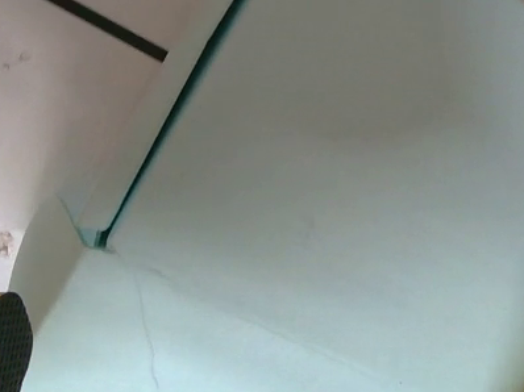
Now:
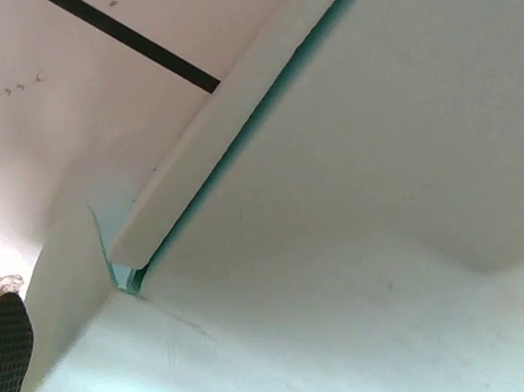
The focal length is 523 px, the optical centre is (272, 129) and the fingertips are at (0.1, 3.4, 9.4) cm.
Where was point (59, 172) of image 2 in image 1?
[44, 139]
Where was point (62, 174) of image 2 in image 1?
[46, 140]
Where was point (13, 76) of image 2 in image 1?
[0, 57]
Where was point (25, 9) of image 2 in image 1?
out of view
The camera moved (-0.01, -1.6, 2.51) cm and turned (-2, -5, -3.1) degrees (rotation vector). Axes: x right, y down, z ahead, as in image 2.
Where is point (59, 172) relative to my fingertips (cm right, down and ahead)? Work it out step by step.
Match in image 1: (44, 139)
Lens distortion: small
With the camera's turn undone = (44, 139) rotated by (2, 5, 3.1) degrees = (97, 110)
Disparity in y = 110 - 172 = -62 px
Pixels from centre = 110 - 129 = -19 px
Depth = (focal length · move down - pixels from centre · move ahead) / disparity = (523 · (-1.6) - (-19) · 2.51) / (-62) = (-836.8 - (-47.69)) / (-62) = -789.11 / (-62) = 12.7 cm
Right of the camera = (x - centre x) · depth / focal length = (59 - 272) · 12.7 / 523 = -5.2 cm
Down from the camera = (y - centre y) · depth / focal length = (172 - 129) · 12.7 / 523 = 1.0 cm
Offset = (right, down, depth) - fingertips = (-5.2, 1.0, 12.7) - (0.1, 3.4, 9.4) = (-5.3, -2.4, 3.3) cm
Would closing now pinch that exact spot? no
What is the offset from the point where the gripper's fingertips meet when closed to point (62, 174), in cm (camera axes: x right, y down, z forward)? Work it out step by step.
Match in image 1: (46, 140)
Lens distortion: small
With the camera's turn undone = (46, 140) rotated by (2, 5, 3.1) degrees = (98, 111)
Disparity in y = 111 - 174 = -63 px
Pixels from centre = 111 - 129 = -18 px
Depth = (focal length · move down - pixels from centre · move ahead) / disparity = (523 · (-1.6) - (-18) · 2.51) / (-63) = (-836.8 - (-45.18)) / (-63) = -791.62 / (-63) = 12.6 cm
Right of the camera = (x - centre x) · depth / focal length = (62 - 272) · 12.6 / 523 = -5.1 cm
Down from the camera = (y - centre y) · depth / focal length = (174 - 129) · 12.6 / 523 = 1.1 cm
Offset = (right, down, depth) - fingertips = (-5.1, 1.1, 12.6) - (0.1, 3.4, 9.4) = (-5.2, -2.3, 3.2) cm
Would closing now pinch that exact spot? no
